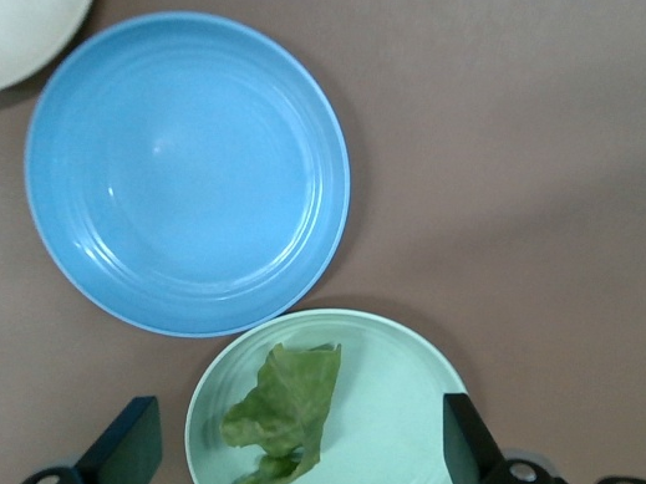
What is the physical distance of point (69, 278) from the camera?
0.304 m

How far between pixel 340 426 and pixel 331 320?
0.086 m

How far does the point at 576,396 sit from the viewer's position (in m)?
0.346

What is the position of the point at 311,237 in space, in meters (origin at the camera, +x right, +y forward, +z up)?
(-0.007, 0.307, 0.003)

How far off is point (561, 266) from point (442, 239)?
0.086 m

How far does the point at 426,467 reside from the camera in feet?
1.146

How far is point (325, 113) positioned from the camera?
0.282 meters

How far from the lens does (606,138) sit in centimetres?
30.7

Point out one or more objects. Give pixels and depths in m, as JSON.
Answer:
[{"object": "pale mint plate", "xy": [400, 424], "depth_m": 0.346}, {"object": "empty blue plate", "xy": [188, 168], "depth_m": 0.312}, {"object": "wrinkly green lettuce", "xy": [284, 412], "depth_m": 0.322}]

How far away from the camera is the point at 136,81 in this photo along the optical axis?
29.6cm

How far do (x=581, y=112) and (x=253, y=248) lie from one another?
0.760 feet

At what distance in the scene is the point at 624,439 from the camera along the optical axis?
0.353 meters

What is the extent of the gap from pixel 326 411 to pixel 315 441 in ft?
0.089

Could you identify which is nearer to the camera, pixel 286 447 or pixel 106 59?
pixel 106 59

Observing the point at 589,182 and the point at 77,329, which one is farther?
the point at 77,329

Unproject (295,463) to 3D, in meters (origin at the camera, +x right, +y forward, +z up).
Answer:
(-0.019, 0.343, -0.156)

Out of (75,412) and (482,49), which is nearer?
(482,49)

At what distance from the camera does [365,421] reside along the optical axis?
348mm
